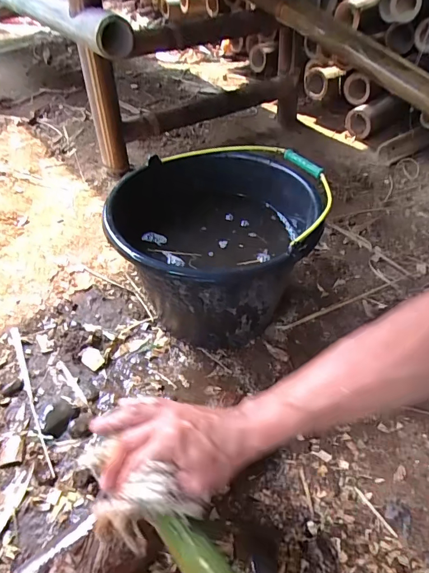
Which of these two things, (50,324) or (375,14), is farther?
(375,14)

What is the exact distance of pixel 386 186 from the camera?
3.030ft

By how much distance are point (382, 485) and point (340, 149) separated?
81.2 cm

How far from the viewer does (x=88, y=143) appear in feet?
3.393

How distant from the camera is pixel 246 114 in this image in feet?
3.711

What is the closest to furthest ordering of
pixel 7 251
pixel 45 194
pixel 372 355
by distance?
pixel 372 355 → pixel 7 251 → pixel 45 194

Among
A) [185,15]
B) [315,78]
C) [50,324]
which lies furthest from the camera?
[185,15]

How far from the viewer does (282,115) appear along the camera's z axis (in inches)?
42.96

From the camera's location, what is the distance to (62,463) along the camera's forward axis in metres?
0.482

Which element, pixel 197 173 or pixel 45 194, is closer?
pixel 197 173

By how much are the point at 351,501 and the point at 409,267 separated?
0.446m

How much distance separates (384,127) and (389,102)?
6.3 centimetres

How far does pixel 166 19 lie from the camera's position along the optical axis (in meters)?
1.591

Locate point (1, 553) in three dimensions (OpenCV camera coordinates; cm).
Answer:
(-21.2, 26.5, 40.9)

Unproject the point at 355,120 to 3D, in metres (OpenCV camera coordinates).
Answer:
(0.362, -0.425, 1.055)

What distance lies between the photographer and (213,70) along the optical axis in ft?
4.505

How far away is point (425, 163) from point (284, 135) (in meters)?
0.350

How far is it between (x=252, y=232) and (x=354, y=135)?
0.631 metres

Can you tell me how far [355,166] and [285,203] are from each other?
0.446 m

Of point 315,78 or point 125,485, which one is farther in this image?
point 315,78

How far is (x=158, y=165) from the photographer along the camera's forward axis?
23.86 inches

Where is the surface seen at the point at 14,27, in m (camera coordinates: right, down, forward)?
(-0.824, -1.063, 1.691)

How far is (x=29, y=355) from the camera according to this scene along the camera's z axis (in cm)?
59.1
